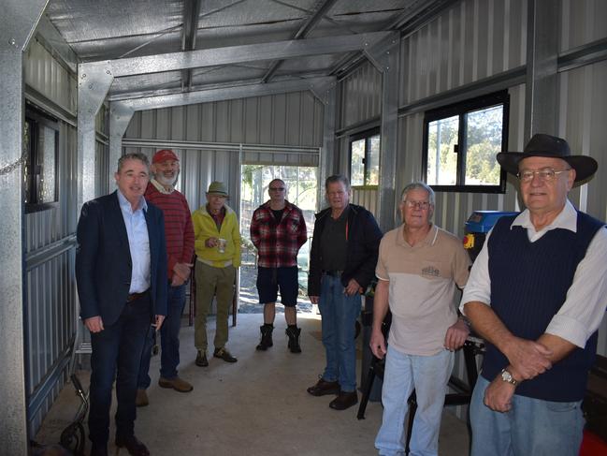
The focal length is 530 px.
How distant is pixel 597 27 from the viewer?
2.64m

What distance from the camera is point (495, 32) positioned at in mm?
3449

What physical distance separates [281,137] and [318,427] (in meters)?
4.30

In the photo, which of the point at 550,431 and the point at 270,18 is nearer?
the point at 550,431

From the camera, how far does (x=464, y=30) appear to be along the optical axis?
12.5 ft

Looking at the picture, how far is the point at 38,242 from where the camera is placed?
3318 mm

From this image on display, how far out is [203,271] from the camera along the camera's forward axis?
4.79 m

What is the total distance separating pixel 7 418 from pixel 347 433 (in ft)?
6.62

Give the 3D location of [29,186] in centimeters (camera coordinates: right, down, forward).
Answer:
(-162, -24, 311)

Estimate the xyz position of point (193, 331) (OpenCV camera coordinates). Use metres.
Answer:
(-1.25, 1.18, 5.96)

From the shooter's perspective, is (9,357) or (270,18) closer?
(9,357)

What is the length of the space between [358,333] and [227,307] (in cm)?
133

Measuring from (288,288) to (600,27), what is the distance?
354cm

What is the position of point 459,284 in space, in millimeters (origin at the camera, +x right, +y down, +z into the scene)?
(809, 291, 2725)

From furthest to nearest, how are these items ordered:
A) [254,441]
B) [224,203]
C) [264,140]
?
[264,140] > [224,203] > [254,441]

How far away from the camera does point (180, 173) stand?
6.69 m

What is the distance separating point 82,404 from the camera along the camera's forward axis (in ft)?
10.3

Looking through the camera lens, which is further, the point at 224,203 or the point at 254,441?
the point at 224,203

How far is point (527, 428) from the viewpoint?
1819 millimetres

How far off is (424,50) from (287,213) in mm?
1995

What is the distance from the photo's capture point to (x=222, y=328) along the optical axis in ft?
16.2

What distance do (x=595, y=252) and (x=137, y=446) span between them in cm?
259

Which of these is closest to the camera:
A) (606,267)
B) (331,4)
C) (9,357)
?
(606,267)
